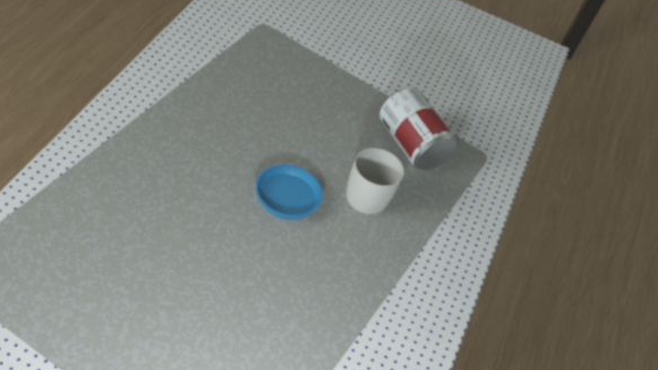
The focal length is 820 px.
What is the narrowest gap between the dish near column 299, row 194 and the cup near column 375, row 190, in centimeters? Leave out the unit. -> 4
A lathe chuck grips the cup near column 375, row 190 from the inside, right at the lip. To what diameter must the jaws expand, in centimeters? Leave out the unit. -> 7
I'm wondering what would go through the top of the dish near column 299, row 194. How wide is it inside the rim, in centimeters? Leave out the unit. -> 9
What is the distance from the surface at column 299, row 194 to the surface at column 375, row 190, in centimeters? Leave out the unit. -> 11
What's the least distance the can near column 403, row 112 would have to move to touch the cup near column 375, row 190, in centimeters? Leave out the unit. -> 5
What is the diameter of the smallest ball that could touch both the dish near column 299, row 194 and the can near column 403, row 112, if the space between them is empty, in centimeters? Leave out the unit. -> 15
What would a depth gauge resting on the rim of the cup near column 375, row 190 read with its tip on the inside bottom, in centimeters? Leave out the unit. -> 6
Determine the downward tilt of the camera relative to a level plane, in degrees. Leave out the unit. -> 47
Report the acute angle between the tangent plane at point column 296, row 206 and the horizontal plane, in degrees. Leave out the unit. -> 0
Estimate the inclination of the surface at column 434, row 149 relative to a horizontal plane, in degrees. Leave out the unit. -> 89
